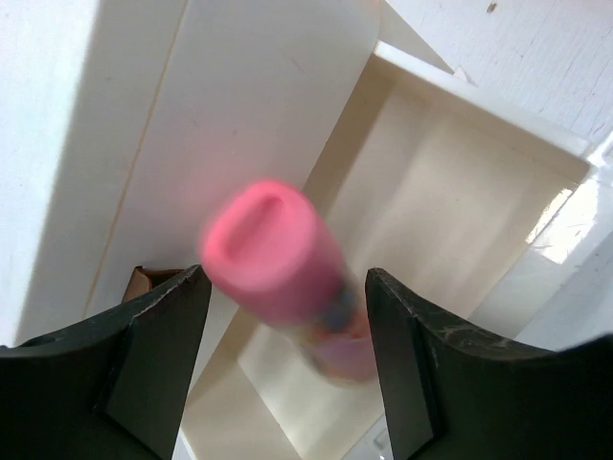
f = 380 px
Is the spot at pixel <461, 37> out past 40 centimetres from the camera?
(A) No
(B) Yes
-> A
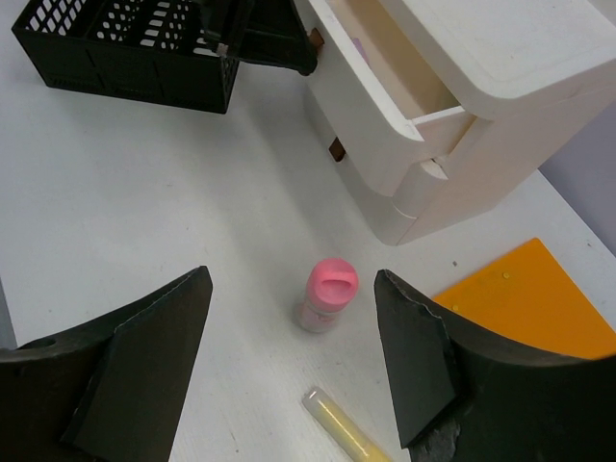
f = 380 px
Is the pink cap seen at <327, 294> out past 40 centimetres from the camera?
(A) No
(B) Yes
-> A
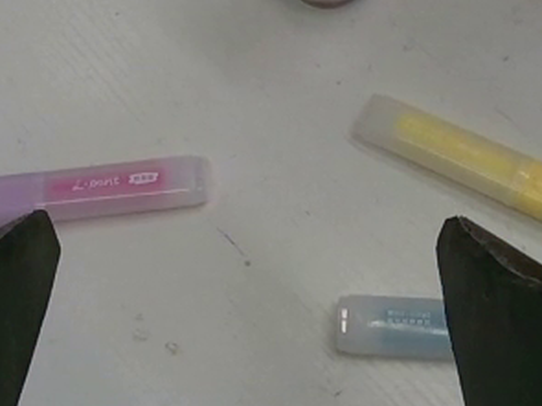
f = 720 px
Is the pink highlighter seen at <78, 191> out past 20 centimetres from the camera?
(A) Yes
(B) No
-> A
